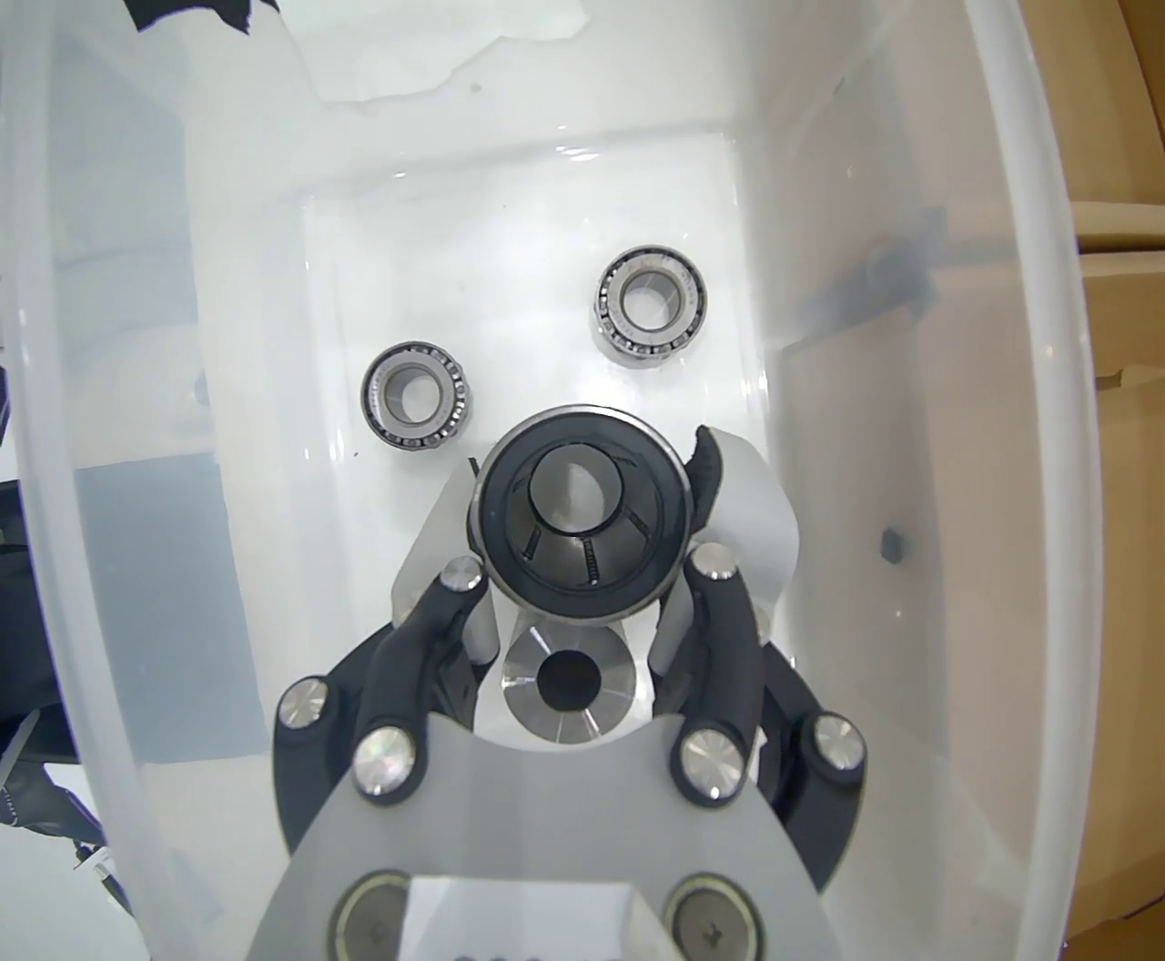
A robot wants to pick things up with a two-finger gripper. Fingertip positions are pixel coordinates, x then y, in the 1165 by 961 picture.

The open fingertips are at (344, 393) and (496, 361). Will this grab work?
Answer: Yes

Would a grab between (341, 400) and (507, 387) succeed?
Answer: Yes

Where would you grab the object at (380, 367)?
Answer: [[403, 474], [444, 319]]

